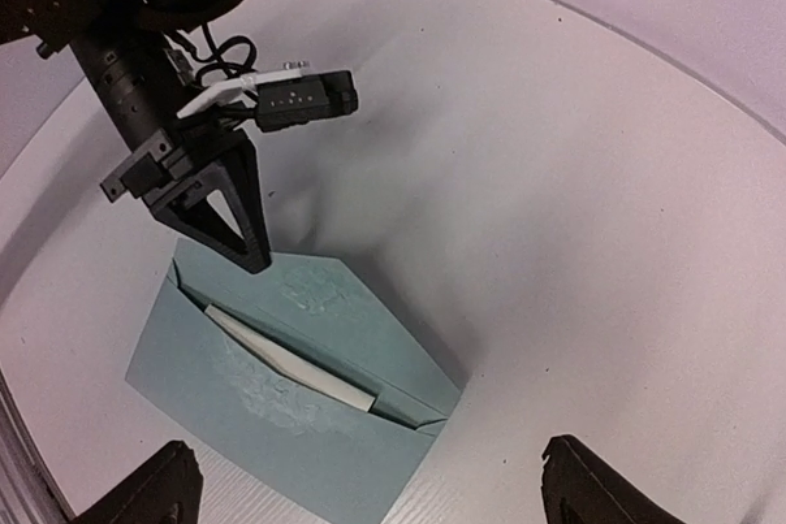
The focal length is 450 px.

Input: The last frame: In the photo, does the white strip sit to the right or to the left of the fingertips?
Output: Left
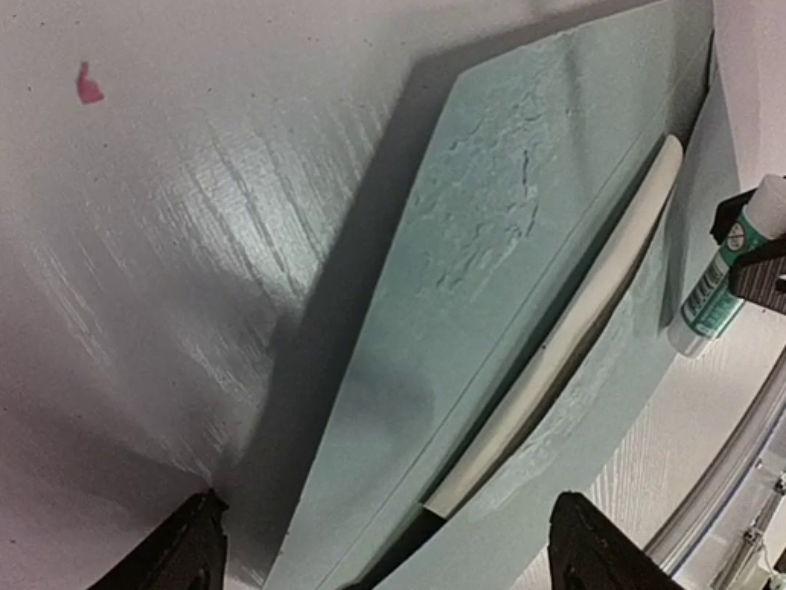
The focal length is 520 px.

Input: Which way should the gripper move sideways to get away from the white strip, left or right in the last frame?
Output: Left
